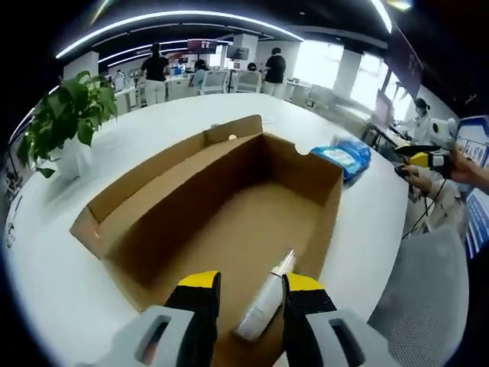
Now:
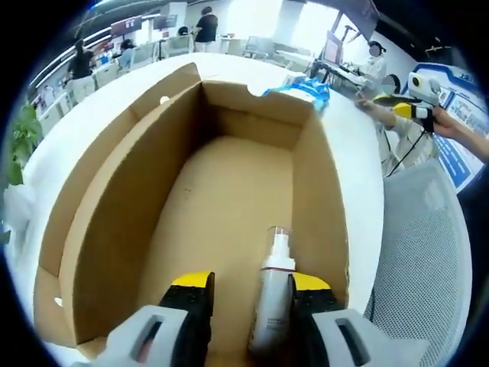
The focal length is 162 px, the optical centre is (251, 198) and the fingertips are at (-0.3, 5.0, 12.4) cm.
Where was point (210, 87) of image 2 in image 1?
[268, 139]
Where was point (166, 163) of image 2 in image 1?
[221, 189]
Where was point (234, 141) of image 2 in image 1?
[277, 186]
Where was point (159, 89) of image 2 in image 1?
[229, 128]
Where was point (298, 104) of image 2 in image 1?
[331, 167]
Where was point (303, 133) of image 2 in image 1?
[333, 191]
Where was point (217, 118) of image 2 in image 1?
[269, 164]
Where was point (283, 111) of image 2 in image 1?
[319, 171]
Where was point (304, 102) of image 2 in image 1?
[338, 166]
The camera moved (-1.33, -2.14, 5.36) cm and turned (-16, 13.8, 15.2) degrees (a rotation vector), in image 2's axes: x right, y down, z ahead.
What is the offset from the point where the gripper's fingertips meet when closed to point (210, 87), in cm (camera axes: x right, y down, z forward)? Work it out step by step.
In image 1: (268, 139)
Lens distortion: too large to triangulate
Estimated depth ≈ 16.3 cm
Right of the camera ≈ -5.2 cm
Down from the camera ≈ -14.0 cm
Offset = (right, down, depth) − fingertips = (-5.2, -14.0, 16.3) − (-0.3, 5.0, 12.4) = (-4.9, -19.0, 3.9) cm
Between the fingers? no
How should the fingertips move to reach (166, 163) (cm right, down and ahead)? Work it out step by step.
In image 1: (221, 189)
Lens distortion: too large to triangulate
Estimated depth ≈ 15.2 cm
Right of the camera ≈ -9.0 cm
Down from the camera ≈ -3.8 cm
Offset = (right, down, depth) − fingertips = (-9.0, -3.8, 15.2) − (-0.3, 5.0, 12.4) = (-8.7, -8.8, 2.8) cm
Between the fingers? no
